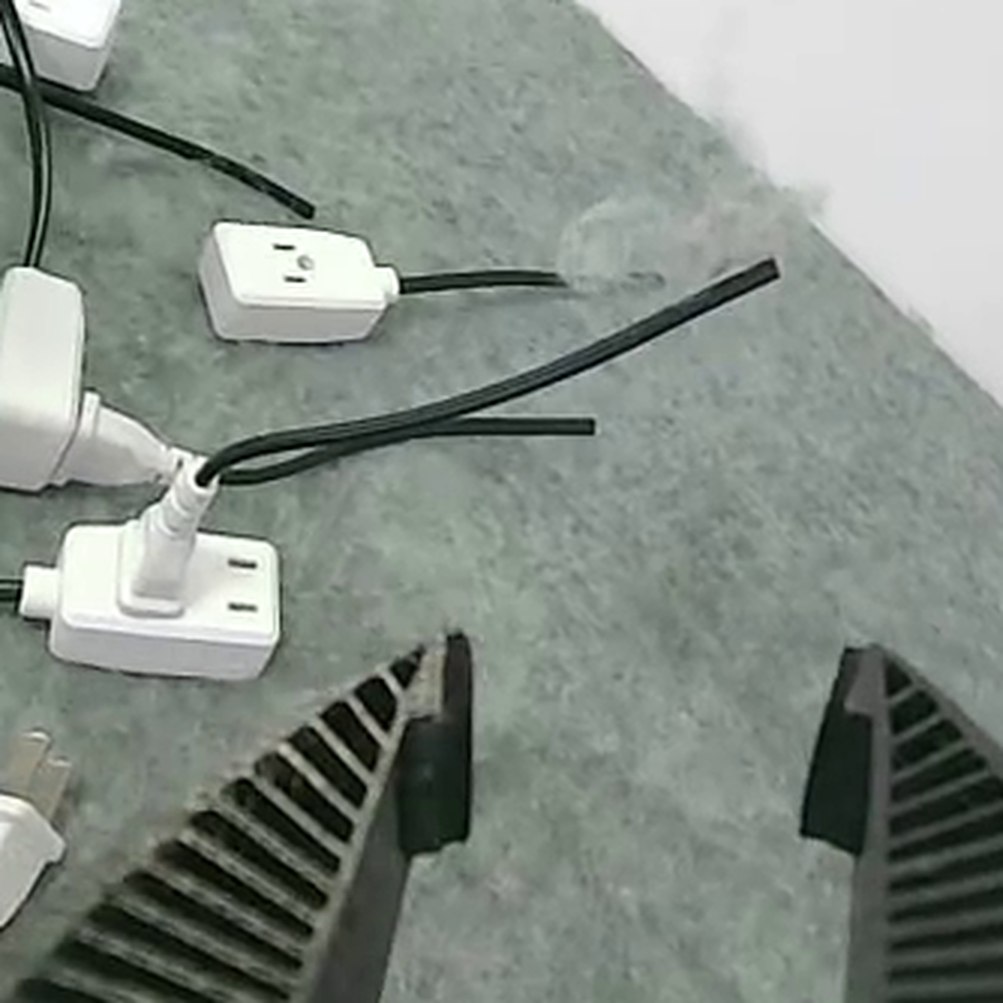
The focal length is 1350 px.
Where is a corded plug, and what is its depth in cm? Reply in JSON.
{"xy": [157, 596], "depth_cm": 30.4}
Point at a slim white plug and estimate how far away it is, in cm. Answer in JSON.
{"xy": [277, 286], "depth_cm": 38.1}
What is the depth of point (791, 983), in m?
0.35
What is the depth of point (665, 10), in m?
0.59
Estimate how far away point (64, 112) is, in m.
0.41
